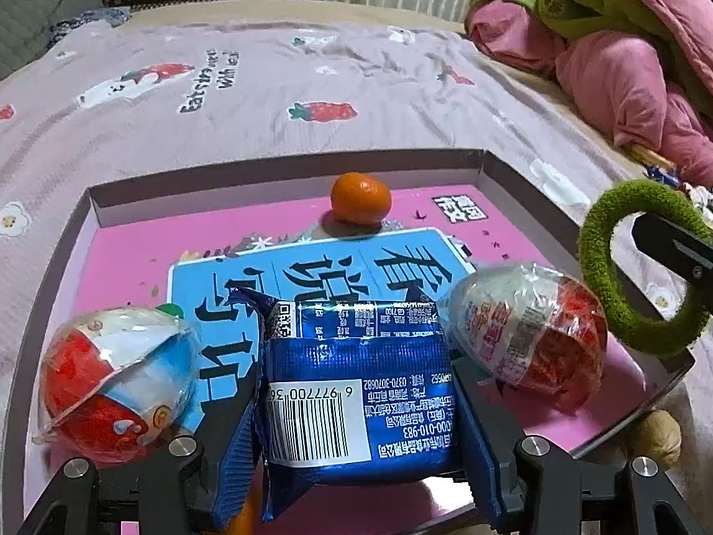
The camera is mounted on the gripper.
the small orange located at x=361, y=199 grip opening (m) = 0.037
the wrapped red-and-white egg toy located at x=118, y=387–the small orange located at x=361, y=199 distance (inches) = 6.5
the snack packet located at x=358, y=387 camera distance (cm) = 9.5
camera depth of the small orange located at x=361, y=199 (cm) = 22.2
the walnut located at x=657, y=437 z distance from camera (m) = 0.123
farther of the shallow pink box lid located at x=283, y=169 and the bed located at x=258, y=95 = bed
